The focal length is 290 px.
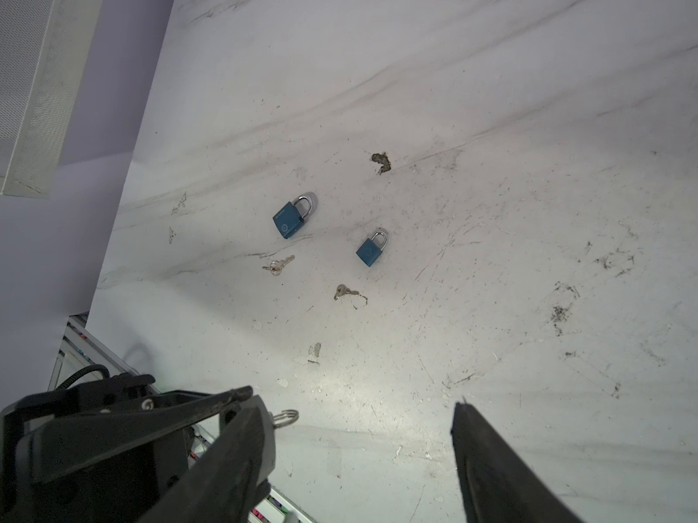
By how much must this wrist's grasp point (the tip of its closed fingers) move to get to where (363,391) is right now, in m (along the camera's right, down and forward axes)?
(0.018, 0.101, 0.269)

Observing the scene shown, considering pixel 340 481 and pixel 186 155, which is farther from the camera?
pixel 186 155

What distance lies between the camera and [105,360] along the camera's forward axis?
22.76 inches

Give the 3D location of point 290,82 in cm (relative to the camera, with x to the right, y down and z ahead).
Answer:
(-8.8, -25.7, 44.3)

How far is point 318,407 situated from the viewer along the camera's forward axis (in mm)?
388

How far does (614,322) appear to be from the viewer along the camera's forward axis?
272 mm

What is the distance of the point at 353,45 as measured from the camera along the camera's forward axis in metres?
0.40

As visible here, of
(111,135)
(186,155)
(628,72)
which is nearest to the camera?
(628,72)

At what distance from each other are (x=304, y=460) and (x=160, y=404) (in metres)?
0.29

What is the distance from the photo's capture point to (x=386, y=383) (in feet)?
1.16

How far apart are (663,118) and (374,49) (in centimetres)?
32.2

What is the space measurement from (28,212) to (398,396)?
2.254ft

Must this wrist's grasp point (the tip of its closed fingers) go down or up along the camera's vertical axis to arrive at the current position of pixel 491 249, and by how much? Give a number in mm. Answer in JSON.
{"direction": "up", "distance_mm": 61}

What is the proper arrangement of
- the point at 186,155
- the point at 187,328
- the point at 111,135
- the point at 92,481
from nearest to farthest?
the point at 92,481, the point at 187,328, the point at 186,155, the point at 111,135

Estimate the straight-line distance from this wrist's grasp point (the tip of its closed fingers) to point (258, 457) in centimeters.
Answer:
3.1

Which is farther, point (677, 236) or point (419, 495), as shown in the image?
point (419, 495)

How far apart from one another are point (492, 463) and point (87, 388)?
187 millimetres

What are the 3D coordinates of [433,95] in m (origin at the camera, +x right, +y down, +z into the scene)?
(0.104, -0.191, 0.354)

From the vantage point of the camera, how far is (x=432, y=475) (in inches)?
12.88

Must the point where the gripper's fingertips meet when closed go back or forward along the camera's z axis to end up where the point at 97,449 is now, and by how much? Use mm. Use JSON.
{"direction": "forward", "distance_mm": 28}

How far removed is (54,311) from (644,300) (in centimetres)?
94.4

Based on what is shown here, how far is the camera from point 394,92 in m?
0.38

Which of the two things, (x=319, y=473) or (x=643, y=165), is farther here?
(x=319, y=473)

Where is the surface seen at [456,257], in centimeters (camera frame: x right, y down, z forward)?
(12.3, -0.5, 33.1)

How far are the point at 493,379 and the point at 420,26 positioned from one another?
15.96 inches

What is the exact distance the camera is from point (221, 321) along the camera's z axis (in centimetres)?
46.6

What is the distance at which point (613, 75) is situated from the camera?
0.28 meters
